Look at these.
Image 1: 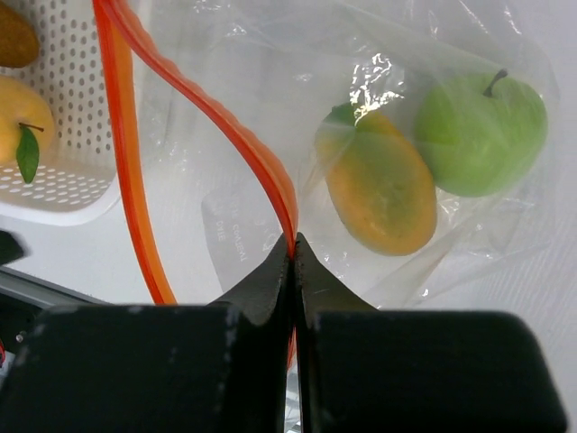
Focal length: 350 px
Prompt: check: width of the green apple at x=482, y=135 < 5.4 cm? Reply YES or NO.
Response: NO

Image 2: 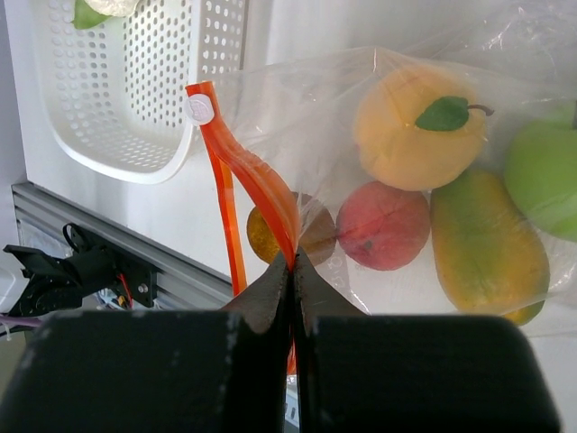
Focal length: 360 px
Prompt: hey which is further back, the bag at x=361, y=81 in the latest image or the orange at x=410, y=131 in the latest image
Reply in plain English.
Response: The bag is the more distant one.

